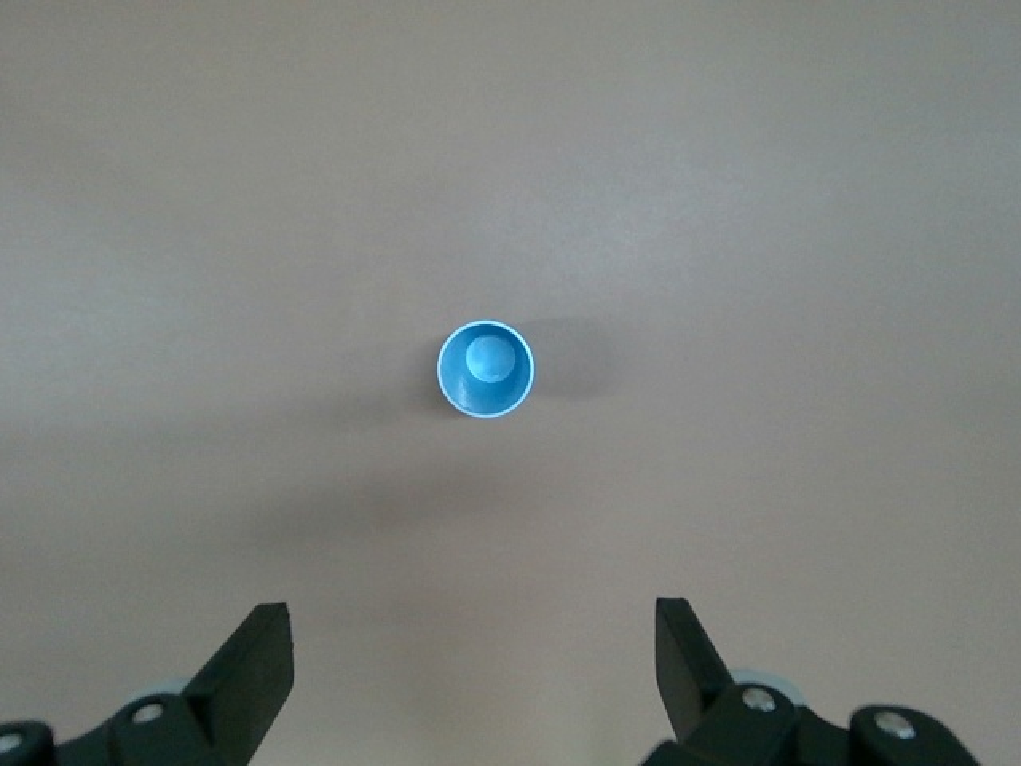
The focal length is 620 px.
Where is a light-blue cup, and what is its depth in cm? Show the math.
Position in the image: (487, 363)
Edge pixels: (437, 369), (533, 369)
Span in pixels = 533 - 437 = 96 px
Real span: about 8.6 cm
Distance from the camera = focal length * real span / span in pixels = 620 * 8.6 / 96 = 55.5 cm
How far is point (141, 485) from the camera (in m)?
0.628
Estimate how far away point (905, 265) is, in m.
0.581
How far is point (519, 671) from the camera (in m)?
0.649
